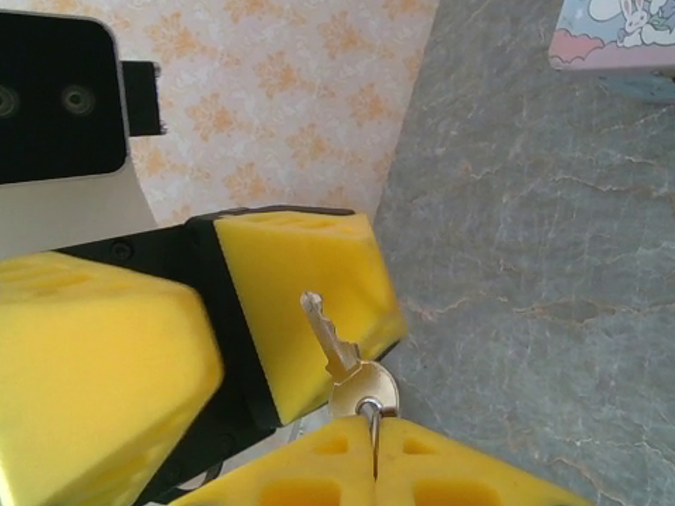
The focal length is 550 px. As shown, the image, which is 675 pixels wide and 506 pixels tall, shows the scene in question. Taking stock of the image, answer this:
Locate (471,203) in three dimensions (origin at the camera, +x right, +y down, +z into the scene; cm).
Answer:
(12.6, -4.6, 50.8)

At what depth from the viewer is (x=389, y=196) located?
0.674 metres

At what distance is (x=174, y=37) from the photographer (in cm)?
63.2

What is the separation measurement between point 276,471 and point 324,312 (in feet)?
0.158

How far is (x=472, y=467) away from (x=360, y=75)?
68.4cm

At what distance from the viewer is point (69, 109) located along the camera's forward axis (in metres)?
0.154

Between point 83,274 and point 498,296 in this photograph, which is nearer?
point 83,274

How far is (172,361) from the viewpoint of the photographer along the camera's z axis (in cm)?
7.9

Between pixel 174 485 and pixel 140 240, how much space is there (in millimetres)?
65

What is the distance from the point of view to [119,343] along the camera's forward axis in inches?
3.12

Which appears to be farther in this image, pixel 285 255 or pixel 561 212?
pixel 561 212

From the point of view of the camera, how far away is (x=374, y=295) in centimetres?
11.0

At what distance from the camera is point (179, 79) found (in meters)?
0.647

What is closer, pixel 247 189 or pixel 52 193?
pixel 52 193

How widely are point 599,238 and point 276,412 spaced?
0.288 meters

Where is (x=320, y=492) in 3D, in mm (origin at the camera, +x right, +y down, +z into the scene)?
(-2, 31, 73)

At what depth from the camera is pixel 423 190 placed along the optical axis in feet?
1.966

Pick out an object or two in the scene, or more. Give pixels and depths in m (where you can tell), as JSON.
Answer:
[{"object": "grey table", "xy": [599, 271], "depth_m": 0.352}, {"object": "key", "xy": [331, 338]}]
